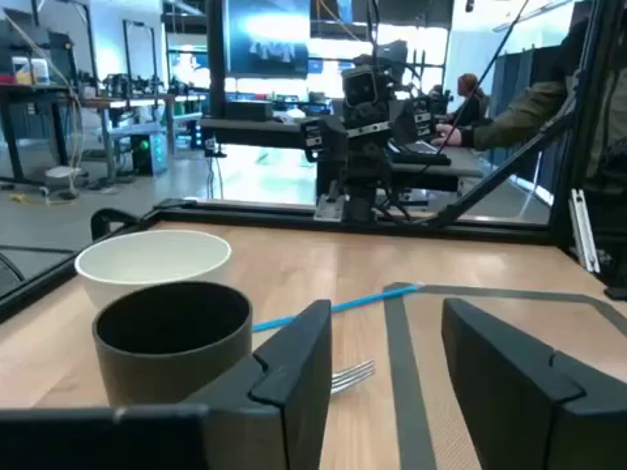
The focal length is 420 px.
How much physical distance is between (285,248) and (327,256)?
0.07 m

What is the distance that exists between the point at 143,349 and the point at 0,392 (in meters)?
0.20

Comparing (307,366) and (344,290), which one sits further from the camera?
(344,290)

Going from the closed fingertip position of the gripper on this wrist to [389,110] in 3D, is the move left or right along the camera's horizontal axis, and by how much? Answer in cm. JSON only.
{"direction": "right", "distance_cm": 8.4}

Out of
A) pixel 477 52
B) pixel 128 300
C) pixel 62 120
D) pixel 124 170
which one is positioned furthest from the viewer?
pixel 124 170

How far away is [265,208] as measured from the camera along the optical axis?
83.6cm

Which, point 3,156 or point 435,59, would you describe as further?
point 3,156

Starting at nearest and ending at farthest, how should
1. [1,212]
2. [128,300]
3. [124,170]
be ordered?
[128,300] < [1,212] < [124,170]

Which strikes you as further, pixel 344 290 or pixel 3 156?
pixel 3 156

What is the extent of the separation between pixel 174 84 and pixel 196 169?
101.0 cm

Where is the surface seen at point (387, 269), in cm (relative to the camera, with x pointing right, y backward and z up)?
(10.8, -61.1, -5.0)

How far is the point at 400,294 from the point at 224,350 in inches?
14.41

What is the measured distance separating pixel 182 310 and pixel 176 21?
17.445 ft

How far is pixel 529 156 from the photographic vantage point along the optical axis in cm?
69.2

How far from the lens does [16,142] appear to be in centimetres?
431.1

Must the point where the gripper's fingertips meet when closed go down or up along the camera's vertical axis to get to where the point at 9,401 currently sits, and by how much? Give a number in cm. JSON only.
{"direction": "down", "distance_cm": 11.0}

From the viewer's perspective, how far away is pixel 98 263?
0.43 metres

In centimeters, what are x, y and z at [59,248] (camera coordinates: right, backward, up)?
(-171.9, -299.1, -9.4)

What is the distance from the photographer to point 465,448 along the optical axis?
0.30m

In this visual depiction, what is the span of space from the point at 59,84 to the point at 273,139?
388.2cm

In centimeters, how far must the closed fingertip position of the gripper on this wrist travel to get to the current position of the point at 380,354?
32.3

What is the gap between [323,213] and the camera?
795 mm

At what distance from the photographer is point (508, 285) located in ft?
1.85

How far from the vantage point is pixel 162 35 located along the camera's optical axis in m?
4.87

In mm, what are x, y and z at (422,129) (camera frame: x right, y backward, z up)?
(152, -579, 146)

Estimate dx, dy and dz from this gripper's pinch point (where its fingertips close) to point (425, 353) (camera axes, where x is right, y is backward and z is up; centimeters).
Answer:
(9.3, -30.4, -9.8)

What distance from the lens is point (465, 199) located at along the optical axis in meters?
0.73
